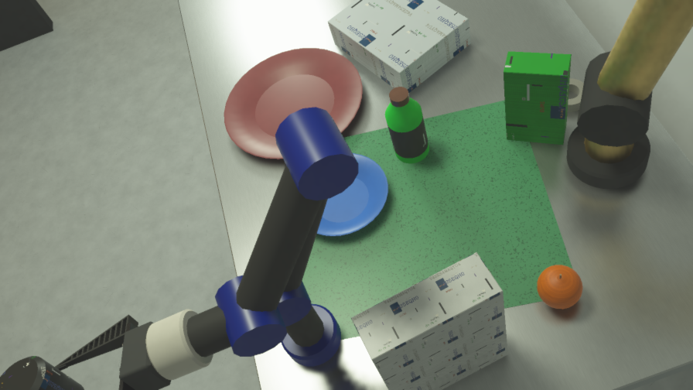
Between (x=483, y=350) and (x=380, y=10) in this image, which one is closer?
(x=483, y=350)

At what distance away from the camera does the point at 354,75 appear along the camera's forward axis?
1237 mm

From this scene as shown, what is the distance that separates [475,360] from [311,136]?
16.02 inches

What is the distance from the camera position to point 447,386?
90.6 cm

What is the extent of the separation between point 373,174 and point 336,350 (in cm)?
30.1

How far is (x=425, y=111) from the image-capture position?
117.6 cm

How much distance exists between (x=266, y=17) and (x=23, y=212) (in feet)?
5.107

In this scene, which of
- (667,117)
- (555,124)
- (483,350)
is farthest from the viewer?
(667,117)

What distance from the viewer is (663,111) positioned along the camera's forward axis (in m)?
1.369

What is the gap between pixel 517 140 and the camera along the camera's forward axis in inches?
43.17

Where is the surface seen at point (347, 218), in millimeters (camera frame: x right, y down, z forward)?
(2, 38, 1086)

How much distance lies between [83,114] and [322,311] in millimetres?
2081

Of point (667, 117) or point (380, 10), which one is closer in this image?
point (380, 10)

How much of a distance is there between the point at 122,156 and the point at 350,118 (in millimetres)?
1597

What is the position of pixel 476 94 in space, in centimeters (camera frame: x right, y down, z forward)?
(22.7, -17.7, 117.2)

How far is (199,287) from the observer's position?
213.6 centimetres

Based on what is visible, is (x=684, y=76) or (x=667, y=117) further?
(x=667, y=117)

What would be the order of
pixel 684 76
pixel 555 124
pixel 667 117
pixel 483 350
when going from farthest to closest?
pixel 667 117
pixel 684 76
pixel 555 124
pixel 483 350

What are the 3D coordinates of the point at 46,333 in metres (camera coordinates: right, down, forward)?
(-0.976, 0.451, 2.173)

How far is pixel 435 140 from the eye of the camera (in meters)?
1.136

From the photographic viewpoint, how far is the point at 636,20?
785mm

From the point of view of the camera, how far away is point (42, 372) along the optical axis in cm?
79.5

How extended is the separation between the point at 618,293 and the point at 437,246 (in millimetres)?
264
